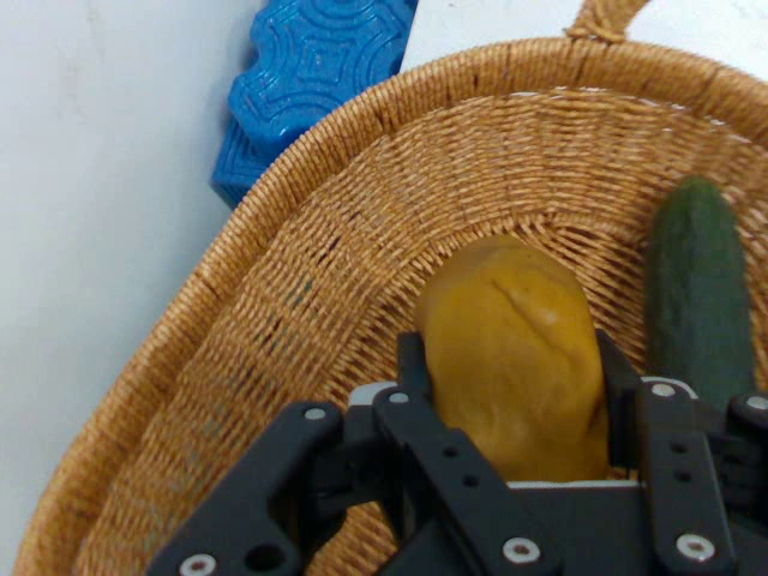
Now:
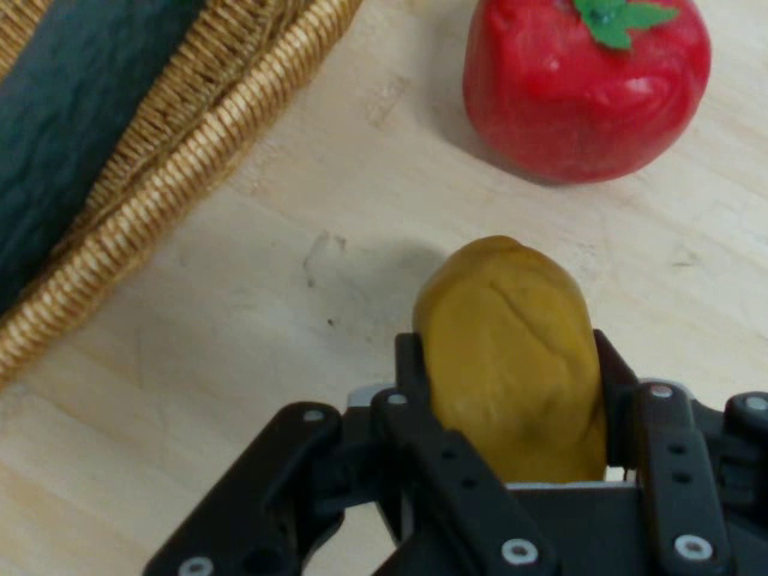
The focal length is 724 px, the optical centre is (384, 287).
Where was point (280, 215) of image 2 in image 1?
out of view
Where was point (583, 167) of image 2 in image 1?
out of view
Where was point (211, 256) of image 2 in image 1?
out of view
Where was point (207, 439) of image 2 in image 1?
out of view
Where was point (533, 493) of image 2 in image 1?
on the gripper
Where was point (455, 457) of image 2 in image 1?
on the gripper
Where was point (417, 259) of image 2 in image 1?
out of view
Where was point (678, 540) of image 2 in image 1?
on the gripper
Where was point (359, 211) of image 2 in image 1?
out of view
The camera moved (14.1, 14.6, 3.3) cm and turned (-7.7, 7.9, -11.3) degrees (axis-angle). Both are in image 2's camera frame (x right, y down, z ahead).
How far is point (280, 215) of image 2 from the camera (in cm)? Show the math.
Same point in image 1: out of view, so can't triangulate
Depth by eye ≈ 26.6 cm
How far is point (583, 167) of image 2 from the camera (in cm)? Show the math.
Same point in image 1: out of view, so can't triangulate
Depth by eye ≈ 24.2 cm
